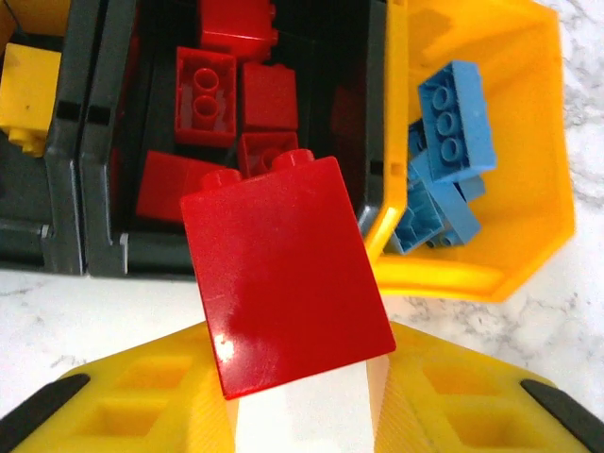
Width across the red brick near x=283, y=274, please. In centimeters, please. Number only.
3.3
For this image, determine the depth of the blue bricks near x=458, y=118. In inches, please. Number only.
8.3
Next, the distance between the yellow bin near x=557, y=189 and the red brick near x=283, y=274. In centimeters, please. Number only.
20.9
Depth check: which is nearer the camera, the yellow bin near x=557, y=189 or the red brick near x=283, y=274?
red brick
